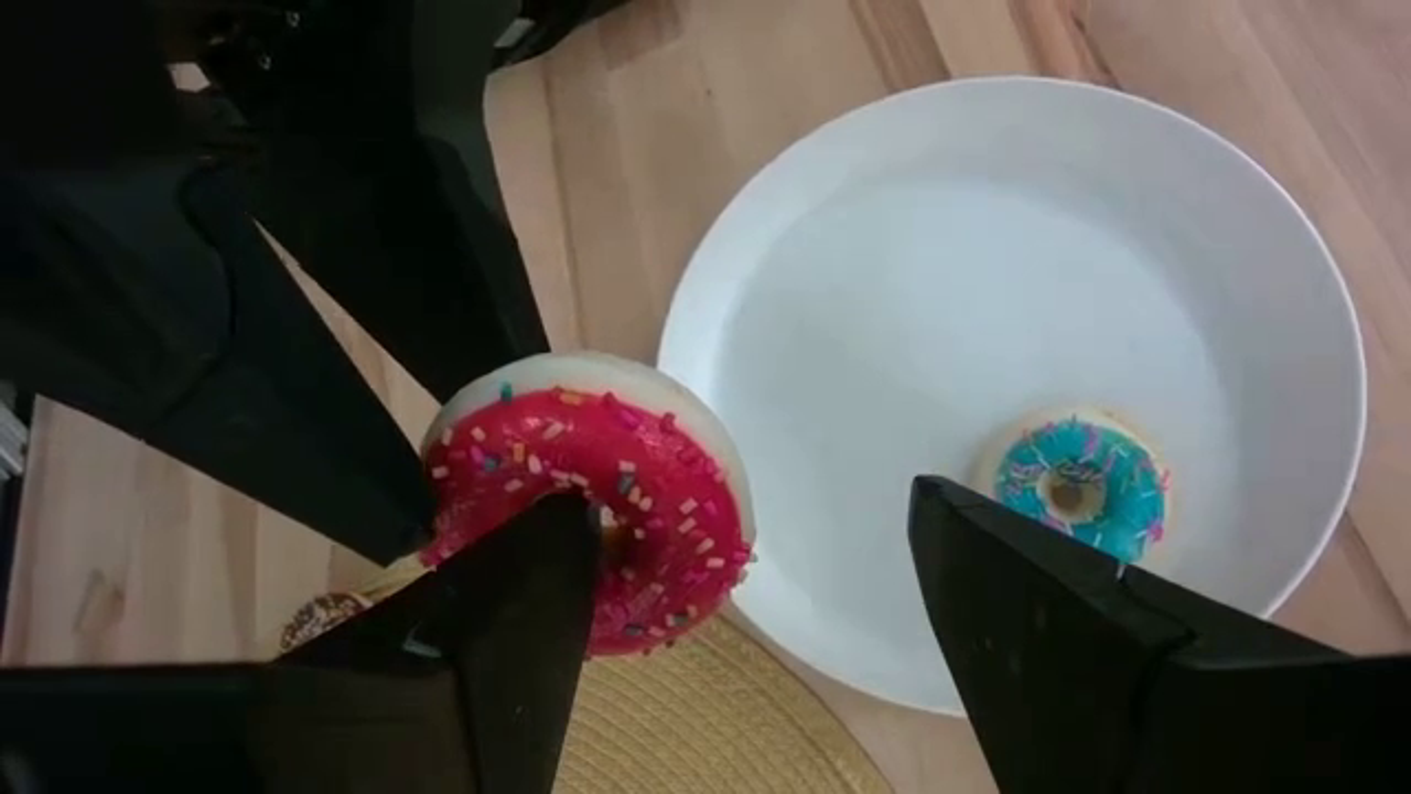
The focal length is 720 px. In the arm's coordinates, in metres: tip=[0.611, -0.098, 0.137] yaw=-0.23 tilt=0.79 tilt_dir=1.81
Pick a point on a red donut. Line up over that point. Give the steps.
Red donut: pixel (576, 420)
Where the gripper would land: (770, 515)
Offset right in the image ≈ -0.016 m
Offset up in the image ≈ 0.008 m
Image right, in the arm's axes = (cos(yaw), sin(yaw)) = (cos(-0.23), sin(-0.23)) = (0.974, -0.228)
Image up, in the arm's axes = (-sin(yaw), cos(yaw)) = (0.228, 0.974)
Move = offset right × image right + offset up × image up = -0.016 × (0.974, -0.228) + 0.008 × (0.228, 0.974) = (-0.014, 0.011) m
New position = tip + move = (0.611, -0.098) + (-0.014, 0.011) = (0.597, -0.087) m
Distance to move = √((-0.014)² + 0.011²) = 0.018 m
Lined up before moving (within 0.02 m)? 0.018 < 0.02, so yes
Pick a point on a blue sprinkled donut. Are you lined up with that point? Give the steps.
Blue sprinkled donut: pixel (1070, 470)
Where the gripper would land: (770, 515)
Offset right in the image ≈ 0.048 m
Offset up in the image ≈ 0.026 m
Image right, in the arm's axes = (cos(yaw), sin(yaw)) = (cos(-0.23), sin(-0.23)) = (0.974, -0.228)
Image up, in the arm's axes = (-sin(yaw), cos(yaw)) = (0.228, 0.974)
Move = offset right × image right + offset up × image up = 0.048 × (0.974, -0.228) + 0.026 × (0.228, 0.974) = (0.053, 0.014) m
New position = tip + move = (0.611, -0.098) + (0.053, 0.014) = (0.664, -0.084) m
Distance to move = √(0.053² + 0.014²) = 0.055 m
Lined up (within 0.02 m)? 0.055 ≥ 0.02, so no
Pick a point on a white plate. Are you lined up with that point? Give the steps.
White plate: pixel (1010, 250)
Where the gripper would land: (770, 515)
Offset right in the image ≈ 0.042 m
Offset up in the image ≈ 0.103 m
Image right, in the arm's axes = (cos(yaw), sin(yaw)) = (cos(-0.23), sin(-0.23)) = (0.974, -0.228)
Image up, in the arm's axes = (-sin(yaw), cos(yaw)) = (0.228, 0.974)
Move = offset right × image right + offset up × image up = 0.042 × (0.974, -0.228) + 0.103 × (0.228, 0.974) = (0.064, 0.091) m
New position = tip + move = (0.611, -0.098) + (0.064, 0.091) = (0.675, -0.007) m
Distance to move = √(0.064² + 0.091²) = 0.111 m
Lined up (within 0.02 m)? 0.111 ≥ 0.02, so no
